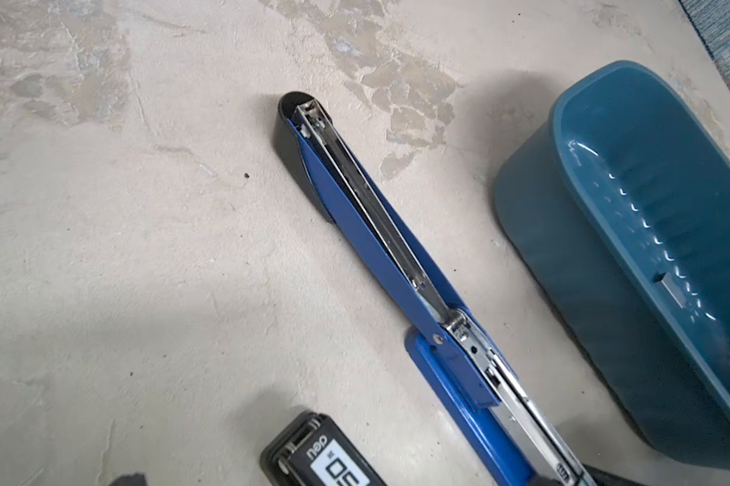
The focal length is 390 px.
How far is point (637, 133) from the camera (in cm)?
30.3
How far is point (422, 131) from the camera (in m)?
0.28
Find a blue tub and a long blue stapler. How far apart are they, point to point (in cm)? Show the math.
Blue tub: pixel (689, 300), depth ≈ 31.6 cm
Long blue stapler: pixel (517, 442), depth ≈ 20.2 cm
Offset in the image plane ≈ 20.2 cm
Depth offset = 31.6 - 20.2 = 11.4 cm
Total distance = √(offset in the image plane² + depth offset²) = √(20.2² + 11.4²) = 23.2 cm
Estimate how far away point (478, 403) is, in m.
0.21
